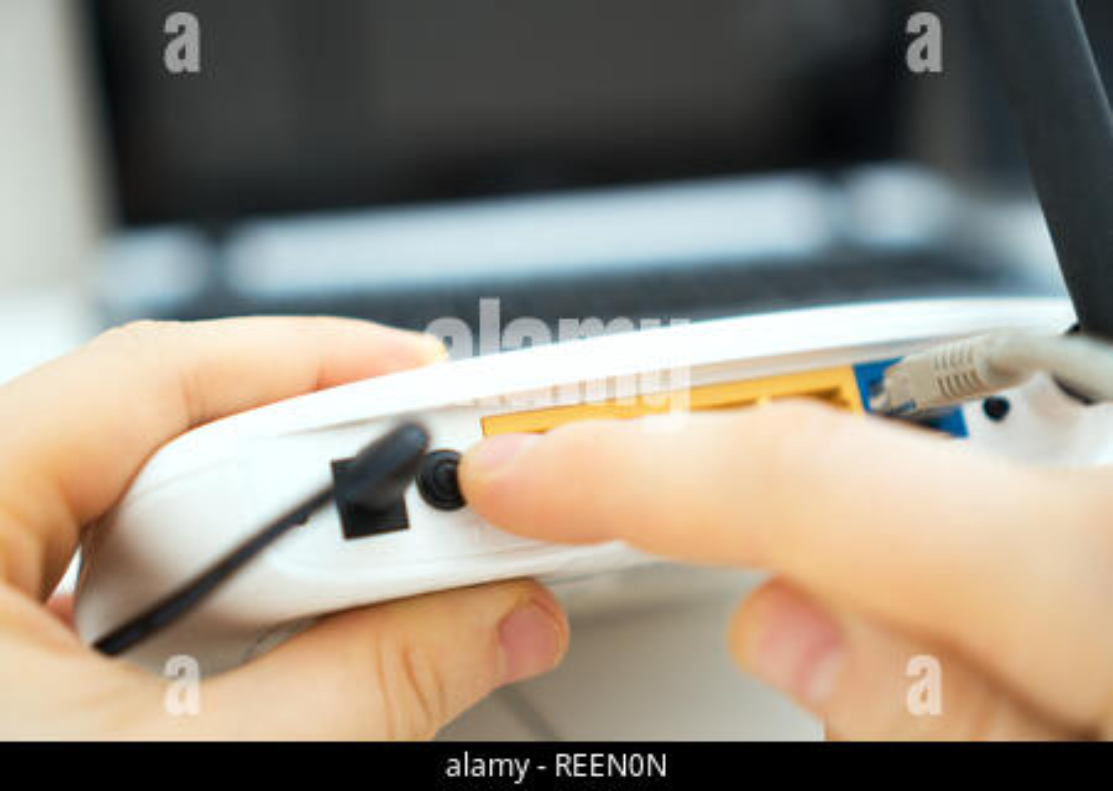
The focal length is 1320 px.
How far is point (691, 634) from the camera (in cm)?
25.6
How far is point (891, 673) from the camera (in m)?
0.16
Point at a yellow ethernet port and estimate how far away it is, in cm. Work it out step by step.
Location: (691, 401)
Endpoints: (483, 426), (854, 381)
Size in pixels = sqrt((854 - 483)**2 + (426 - 381)**2) = 374 px
Real size ~ 5.6 cm
Depth = focal length * real size / size in pixels = 1320 * 5.6 / 374 = 19.8 cm
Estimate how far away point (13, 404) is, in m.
0.20
